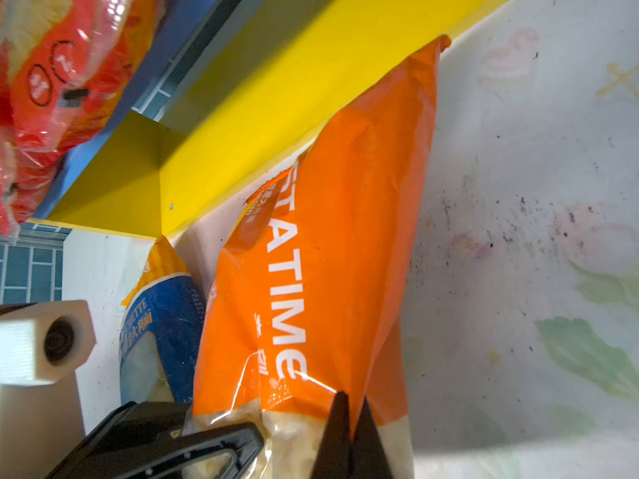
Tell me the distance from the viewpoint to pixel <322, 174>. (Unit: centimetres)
Pixel <322, 174> sits about 12.9 cm away.
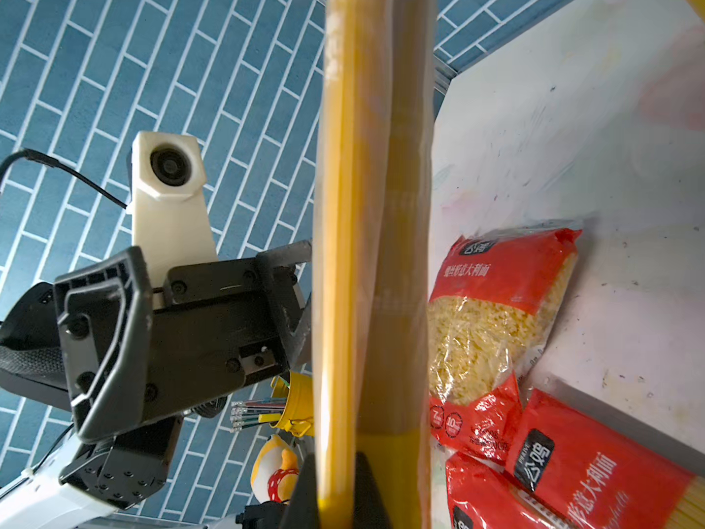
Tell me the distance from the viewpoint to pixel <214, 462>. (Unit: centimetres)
Pixel <214, 462> sits about 65.1 cm away.
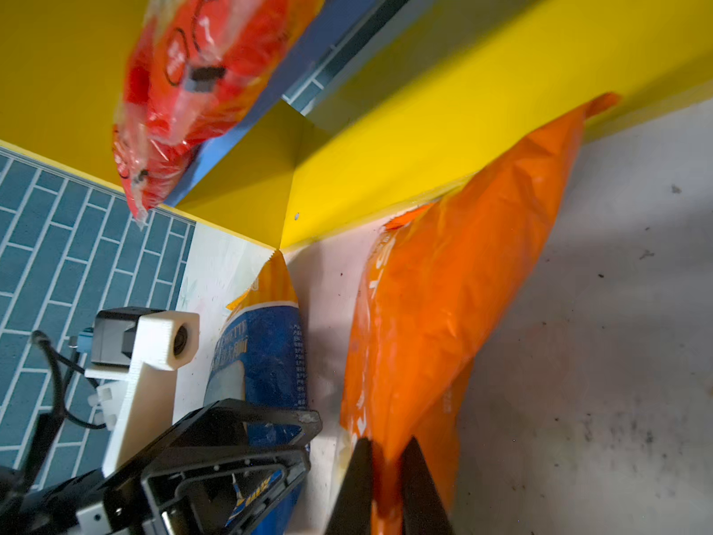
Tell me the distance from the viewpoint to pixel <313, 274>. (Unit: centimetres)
Pixel <313, 274> sits about 34.7 cm away.
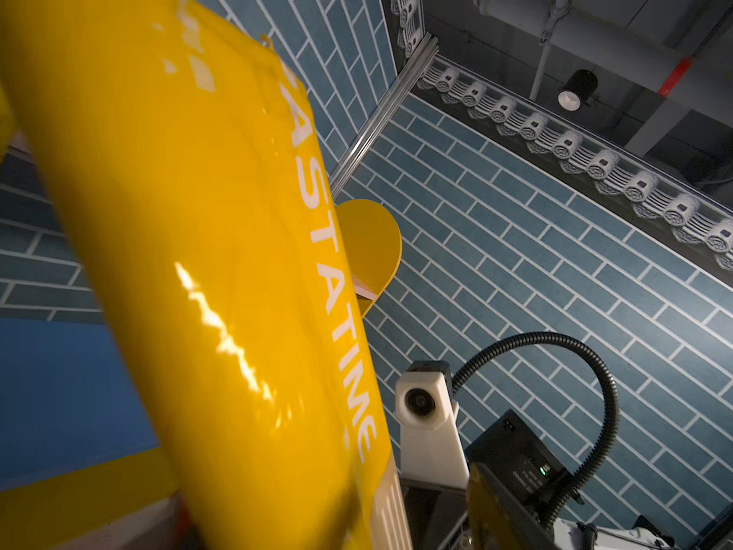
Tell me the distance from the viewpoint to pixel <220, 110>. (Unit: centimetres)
Pixel <220, 110> sits about 6.3 cm away.
